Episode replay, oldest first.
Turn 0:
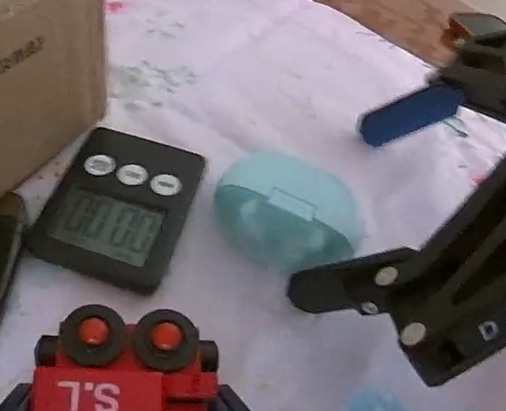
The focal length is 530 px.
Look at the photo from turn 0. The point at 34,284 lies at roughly 0.173 metres from the camera.
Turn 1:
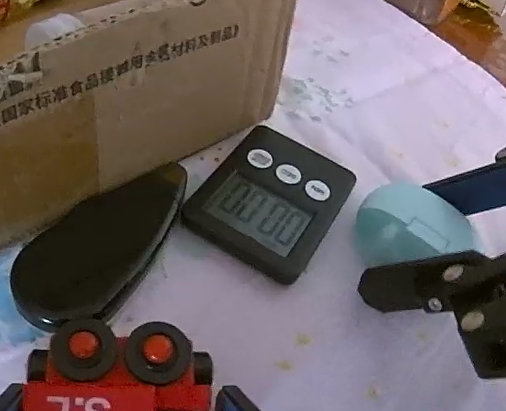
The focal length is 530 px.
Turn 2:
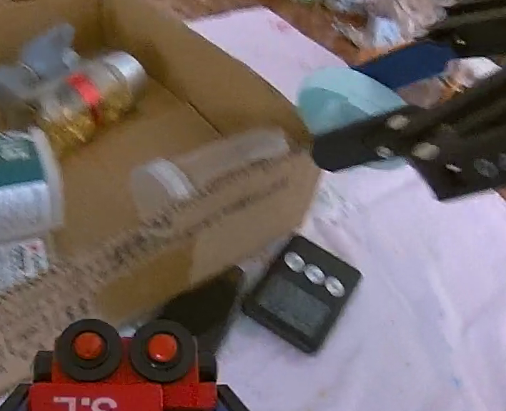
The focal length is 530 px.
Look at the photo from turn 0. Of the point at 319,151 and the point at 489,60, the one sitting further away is the point at 319,151.
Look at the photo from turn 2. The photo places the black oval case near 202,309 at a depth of 0.276 metres.
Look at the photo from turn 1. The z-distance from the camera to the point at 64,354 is 0.126 metres.
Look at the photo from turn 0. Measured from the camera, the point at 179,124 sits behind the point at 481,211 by 0.096 metres.
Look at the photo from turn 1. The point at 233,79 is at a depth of 0.206 metres.
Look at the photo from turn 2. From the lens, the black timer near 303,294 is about 0.302 metres away.
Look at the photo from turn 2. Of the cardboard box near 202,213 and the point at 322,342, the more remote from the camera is the point at 322,342.
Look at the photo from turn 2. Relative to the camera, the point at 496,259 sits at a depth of 0.373 metres.
